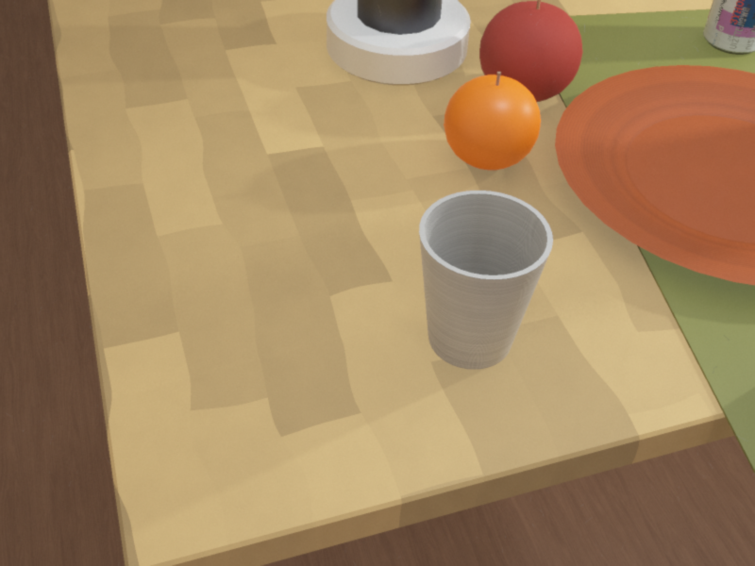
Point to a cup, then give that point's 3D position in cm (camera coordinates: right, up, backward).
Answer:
(479,245), at (6.2, 2.3, -55.1)

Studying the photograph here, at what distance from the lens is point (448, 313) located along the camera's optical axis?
20.22 inches

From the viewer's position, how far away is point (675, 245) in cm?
61.1

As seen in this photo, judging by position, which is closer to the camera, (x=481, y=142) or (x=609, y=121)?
(x=481, y=142)

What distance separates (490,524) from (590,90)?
0.94 metres

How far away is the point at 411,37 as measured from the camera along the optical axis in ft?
2.48

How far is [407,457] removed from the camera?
0.50 meters

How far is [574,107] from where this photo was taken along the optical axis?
0.72m

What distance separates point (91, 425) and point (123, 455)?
1.19m

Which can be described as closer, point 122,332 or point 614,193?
point 122,332

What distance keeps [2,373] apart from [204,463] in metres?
1.35

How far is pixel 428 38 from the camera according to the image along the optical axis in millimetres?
755

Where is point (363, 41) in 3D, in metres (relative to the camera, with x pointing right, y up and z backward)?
(-0.011, 0.199, -0.749)

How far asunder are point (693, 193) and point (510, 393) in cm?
23.9

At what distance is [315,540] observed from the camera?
1.579 feet

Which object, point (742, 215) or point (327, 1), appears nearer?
point (742, 215)

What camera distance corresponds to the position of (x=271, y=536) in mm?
467

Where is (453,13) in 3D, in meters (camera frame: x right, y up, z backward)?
(0.066, 0.233, -0.786)
